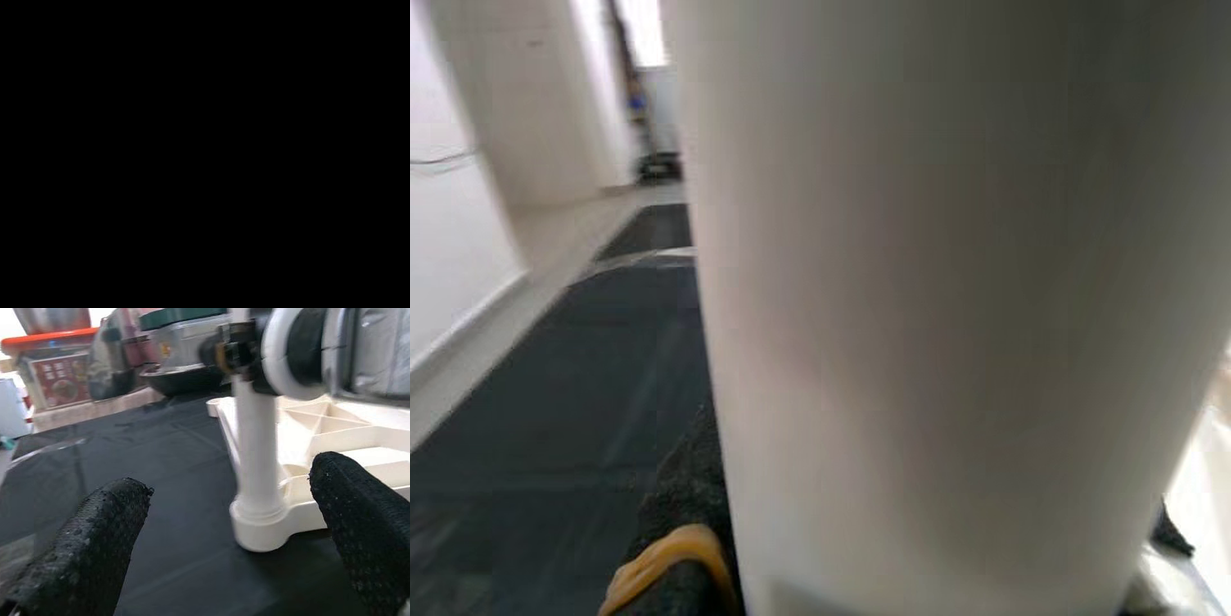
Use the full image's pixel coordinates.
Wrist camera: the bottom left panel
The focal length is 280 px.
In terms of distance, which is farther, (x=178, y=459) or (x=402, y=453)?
(x=178, y=459)

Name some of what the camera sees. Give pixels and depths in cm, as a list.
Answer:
- leg [259, 510]: 23.4 cm

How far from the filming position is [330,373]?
0.407 ft

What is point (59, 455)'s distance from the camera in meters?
0.575

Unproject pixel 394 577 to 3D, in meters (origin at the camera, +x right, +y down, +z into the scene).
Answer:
(0.041, 0.025, 0.060)

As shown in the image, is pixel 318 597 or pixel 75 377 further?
pixel 75 377

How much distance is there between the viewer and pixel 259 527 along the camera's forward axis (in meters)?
0.235

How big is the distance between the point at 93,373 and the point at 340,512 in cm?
113.0

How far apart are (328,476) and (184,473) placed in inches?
13.38

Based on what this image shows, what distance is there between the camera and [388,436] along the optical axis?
361mm

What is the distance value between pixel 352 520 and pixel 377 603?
0.020 m

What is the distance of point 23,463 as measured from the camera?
564mm

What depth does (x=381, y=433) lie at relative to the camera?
1.203ft

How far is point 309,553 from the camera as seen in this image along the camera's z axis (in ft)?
0.809

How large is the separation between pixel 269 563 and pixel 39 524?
0.948ft

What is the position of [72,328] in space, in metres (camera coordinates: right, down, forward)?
(-0.480, -0.485, 1.031)

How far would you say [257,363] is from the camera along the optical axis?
163 millimetres

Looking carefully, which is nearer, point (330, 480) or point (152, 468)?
point (330, 480)
